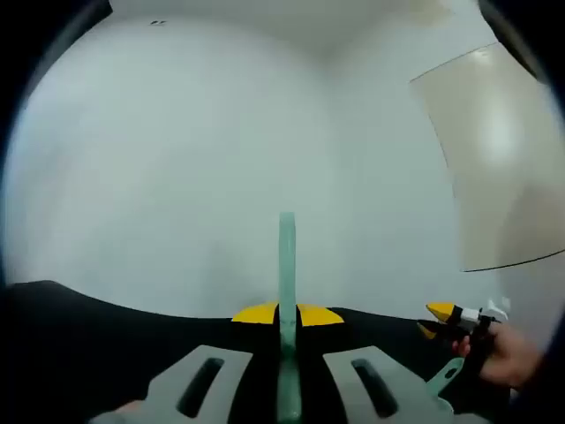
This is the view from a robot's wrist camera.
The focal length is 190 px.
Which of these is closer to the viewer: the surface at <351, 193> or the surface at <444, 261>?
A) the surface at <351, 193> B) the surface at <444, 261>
B

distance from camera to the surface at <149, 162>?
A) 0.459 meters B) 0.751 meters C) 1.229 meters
A

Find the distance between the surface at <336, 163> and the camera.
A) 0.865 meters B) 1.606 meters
A

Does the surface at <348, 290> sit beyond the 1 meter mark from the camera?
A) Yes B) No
B

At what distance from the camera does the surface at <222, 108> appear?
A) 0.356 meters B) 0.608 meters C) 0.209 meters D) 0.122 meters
B

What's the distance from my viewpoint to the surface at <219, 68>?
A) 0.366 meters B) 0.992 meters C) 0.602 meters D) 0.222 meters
C

